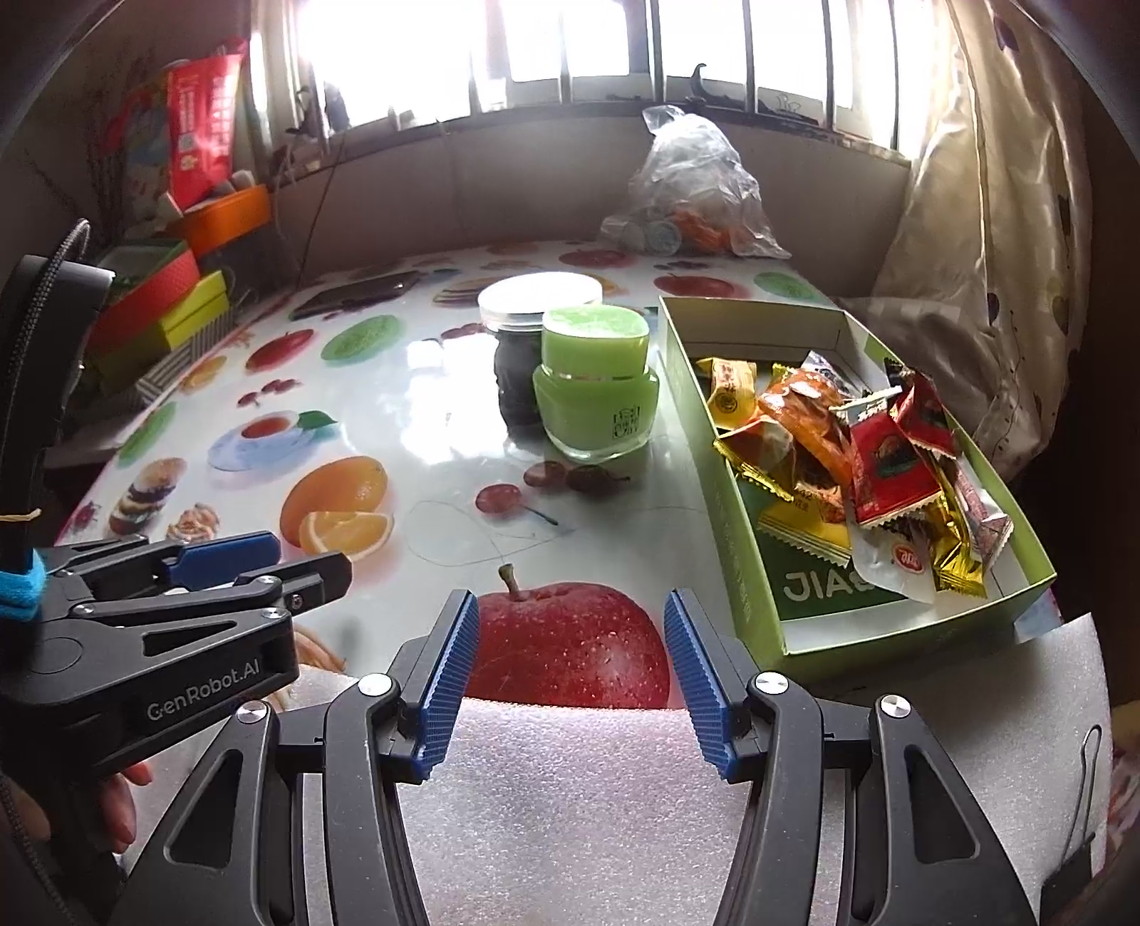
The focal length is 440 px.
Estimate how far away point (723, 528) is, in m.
0.158
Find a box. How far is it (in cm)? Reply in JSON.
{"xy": [837, 654], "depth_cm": 10.0}
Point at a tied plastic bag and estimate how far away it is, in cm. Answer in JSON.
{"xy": [695, 201], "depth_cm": 42.6}
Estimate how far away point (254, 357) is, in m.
0.371
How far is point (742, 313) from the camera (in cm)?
27.2
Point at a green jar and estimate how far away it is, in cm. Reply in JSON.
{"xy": [596, 387], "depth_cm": 17.7}
